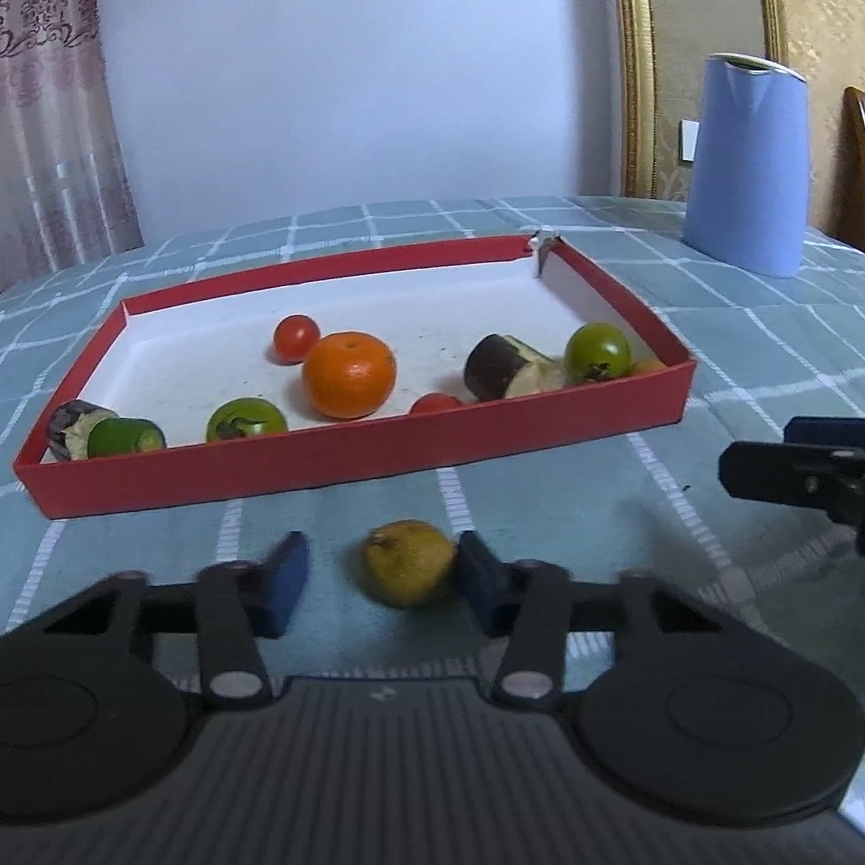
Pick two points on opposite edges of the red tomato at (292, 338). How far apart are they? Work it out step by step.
Physical size ≈ 2.9 cm
Opposite edges: (278, 358), (309, 317)
Size in the image = √((309 − 278)² + (358 − 317)²) = 51 px
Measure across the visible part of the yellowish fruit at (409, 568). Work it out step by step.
Physical size ≈ 2.8 cm
Opposite edges: (409, 519), (409, 607)
Size in the image = 607 − 519 = 88 px
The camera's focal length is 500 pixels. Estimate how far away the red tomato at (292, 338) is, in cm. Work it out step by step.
Depth = focal length × physical size / size in the image = 500 × 2.9 / 51 = 28.4 cm
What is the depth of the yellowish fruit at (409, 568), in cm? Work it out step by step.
Depth = focal length × physical size / size in the image = 500 × 2.8 / 88 = 15.9 cm
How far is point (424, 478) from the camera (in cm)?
20.3
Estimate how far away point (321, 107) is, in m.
0.945
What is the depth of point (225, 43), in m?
0.859
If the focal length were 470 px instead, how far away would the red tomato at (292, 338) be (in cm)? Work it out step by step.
Depth = focal length × physical size / size in the image = 470 × 2.9 / 51 = 26.7 cm
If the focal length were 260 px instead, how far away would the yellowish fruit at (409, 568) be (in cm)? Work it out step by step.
Depth = focal length × physical size / size in the image = 260 × 2.8 / 88 = 8.3 cm
